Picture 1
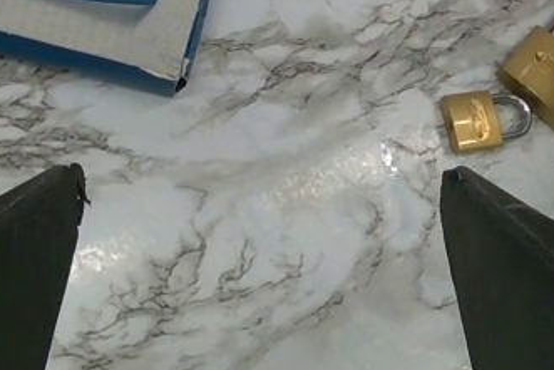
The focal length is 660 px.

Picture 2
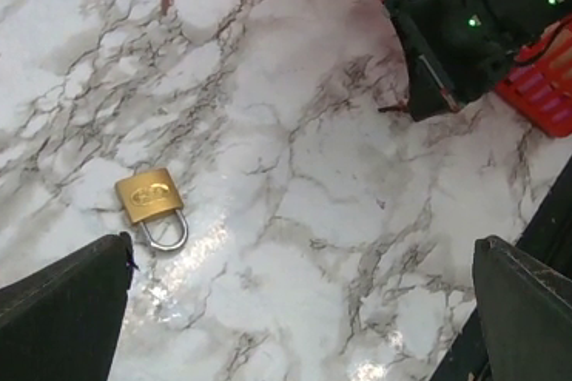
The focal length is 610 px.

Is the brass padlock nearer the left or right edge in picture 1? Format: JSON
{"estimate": "right"}
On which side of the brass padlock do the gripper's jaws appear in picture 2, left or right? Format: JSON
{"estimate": "right"}
